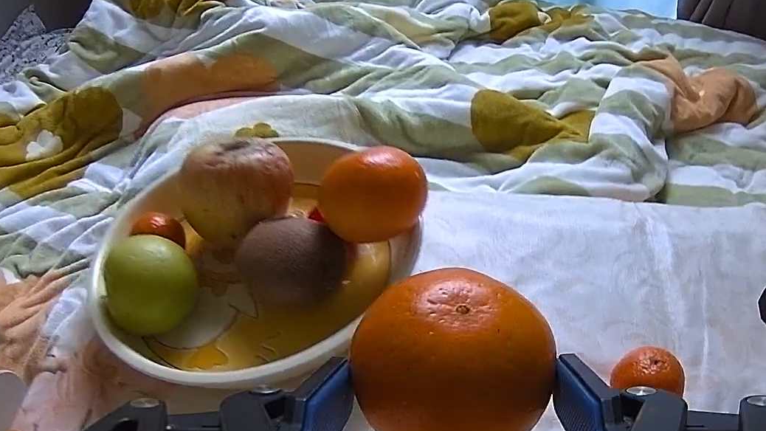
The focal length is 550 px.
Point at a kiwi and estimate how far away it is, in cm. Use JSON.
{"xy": [291, 261], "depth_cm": 26.1}
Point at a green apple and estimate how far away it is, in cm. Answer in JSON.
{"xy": [152, 285], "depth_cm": 24.3}
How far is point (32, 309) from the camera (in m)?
0.522
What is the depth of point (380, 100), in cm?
75.6
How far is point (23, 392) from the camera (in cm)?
22.3
